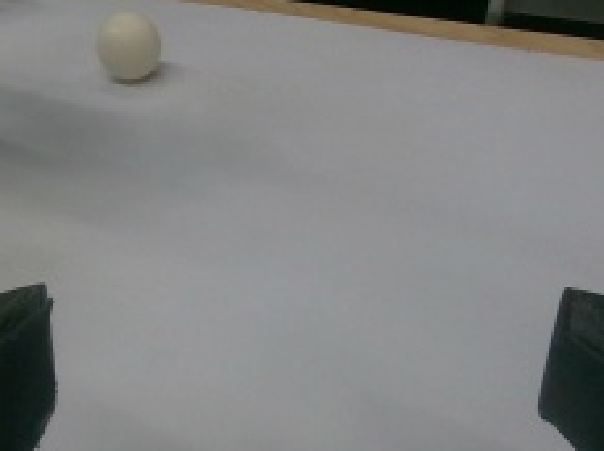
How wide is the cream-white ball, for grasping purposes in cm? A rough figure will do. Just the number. 4
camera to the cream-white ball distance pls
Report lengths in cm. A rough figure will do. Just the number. 34
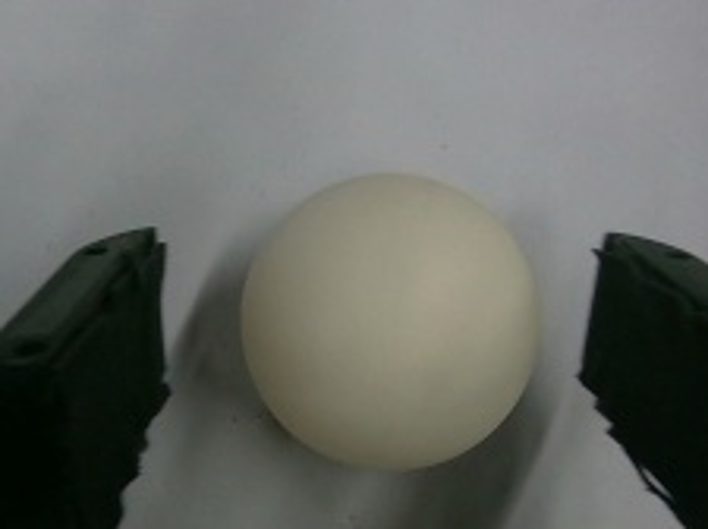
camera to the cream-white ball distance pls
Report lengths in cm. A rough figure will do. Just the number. 8
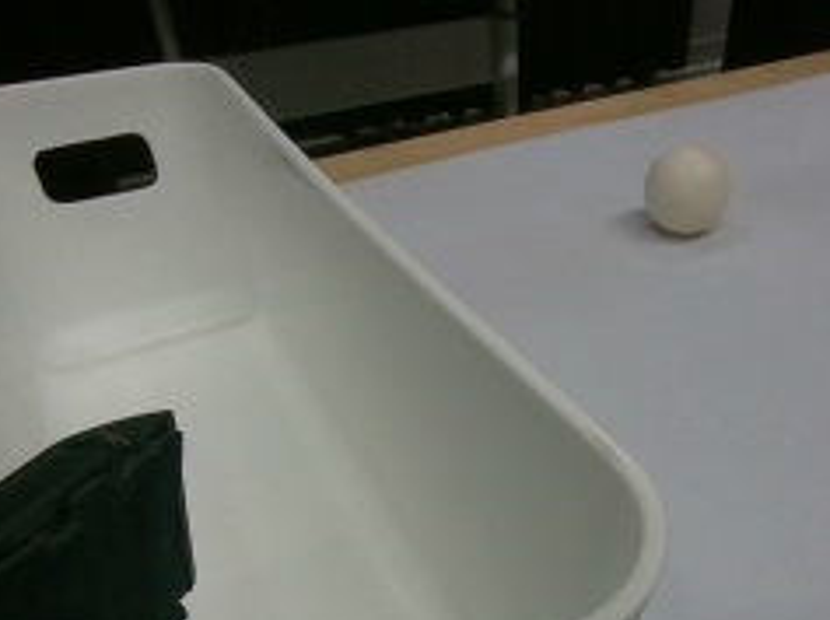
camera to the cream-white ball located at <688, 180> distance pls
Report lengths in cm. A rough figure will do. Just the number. 34
